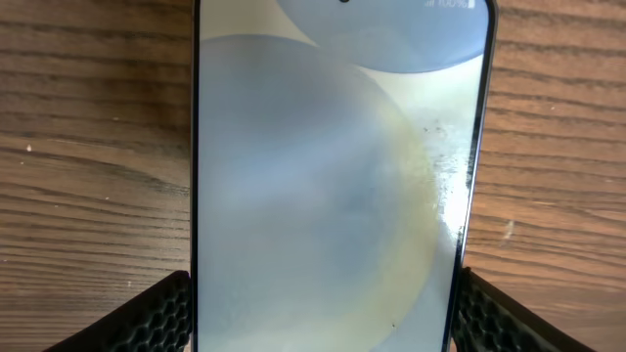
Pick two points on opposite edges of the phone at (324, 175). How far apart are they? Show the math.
Real span ≈ 7.4 cm
Endpoints: (193, 175), (473, 175)
Apparent span = 473 - 193 = 280 px
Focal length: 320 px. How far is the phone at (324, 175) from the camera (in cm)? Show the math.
Depth = focal length * real span / apparent span = 320 * 7.4 / 280 = 8.5 cm
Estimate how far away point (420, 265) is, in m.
0.088
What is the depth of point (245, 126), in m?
0.081
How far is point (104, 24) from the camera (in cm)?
8.5
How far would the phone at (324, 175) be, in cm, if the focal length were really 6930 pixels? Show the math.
Depth = focal length * real span / apparent span = 6930 * 7.4 / 280 = 183.2 cm
